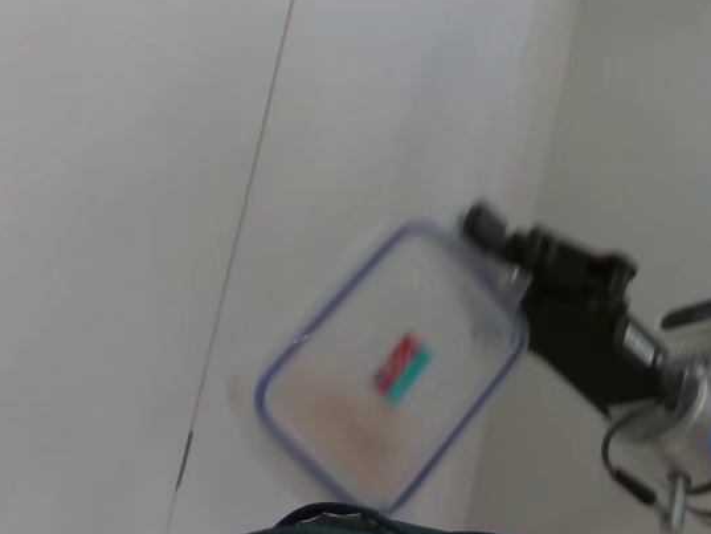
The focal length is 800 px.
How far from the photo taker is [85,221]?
1.527 ft

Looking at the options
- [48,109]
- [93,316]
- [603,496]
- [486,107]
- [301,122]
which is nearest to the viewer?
[48,109]

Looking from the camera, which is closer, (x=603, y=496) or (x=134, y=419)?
(x=134, y=419)

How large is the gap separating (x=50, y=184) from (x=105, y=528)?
0.236 m

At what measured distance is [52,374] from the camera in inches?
18.19

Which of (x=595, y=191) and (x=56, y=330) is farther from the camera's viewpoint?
(x=595, y=191)

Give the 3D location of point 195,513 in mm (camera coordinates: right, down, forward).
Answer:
(-126, 194, 632)

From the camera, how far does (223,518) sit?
67.4cm

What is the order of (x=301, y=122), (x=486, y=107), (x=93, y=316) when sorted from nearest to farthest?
(x=93, y=316) < (x=301, y=122) < (x=486, y=107)

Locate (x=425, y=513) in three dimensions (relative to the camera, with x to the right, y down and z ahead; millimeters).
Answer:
(111, 392, 1288)

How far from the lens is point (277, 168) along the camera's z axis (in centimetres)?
65.7

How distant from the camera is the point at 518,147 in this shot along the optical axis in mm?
1423

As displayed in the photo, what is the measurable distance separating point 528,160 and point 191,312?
1067 mm

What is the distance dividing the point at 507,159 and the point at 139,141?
96.5cm

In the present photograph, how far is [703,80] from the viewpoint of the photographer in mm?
1635

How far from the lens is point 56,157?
17.20 inches

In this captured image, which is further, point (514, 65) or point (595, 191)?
point (595, 191)

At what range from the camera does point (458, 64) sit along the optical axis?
103.3 cm

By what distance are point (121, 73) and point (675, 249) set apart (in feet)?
4.455

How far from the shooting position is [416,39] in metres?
0.888

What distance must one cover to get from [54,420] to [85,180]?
0.142 m

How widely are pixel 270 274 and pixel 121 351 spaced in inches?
7.38

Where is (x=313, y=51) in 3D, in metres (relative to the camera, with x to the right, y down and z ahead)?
(-0.036, -0.181, 0.677)
